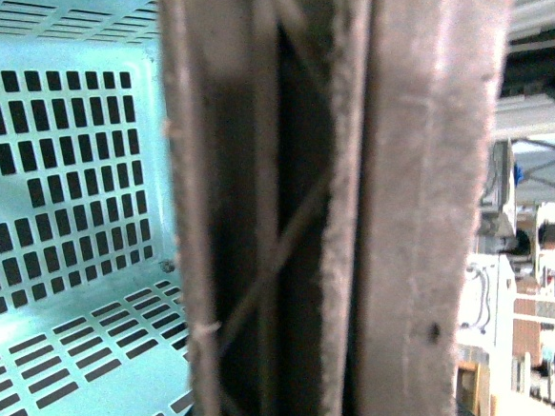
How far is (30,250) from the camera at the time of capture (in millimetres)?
139

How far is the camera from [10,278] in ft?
0.448

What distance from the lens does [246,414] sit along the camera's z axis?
0.058 meters

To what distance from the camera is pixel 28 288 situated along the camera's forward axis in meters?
0.142

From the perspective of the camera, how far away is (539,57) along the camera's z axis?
25.08 inches

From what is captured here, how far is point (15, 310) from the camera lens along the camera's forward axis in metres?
0.140

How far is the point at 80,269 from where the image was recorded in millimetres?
155

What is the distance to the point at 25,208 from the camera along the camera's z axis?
13.5cm

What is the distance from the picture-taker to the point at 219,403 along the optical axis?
0.059 meters
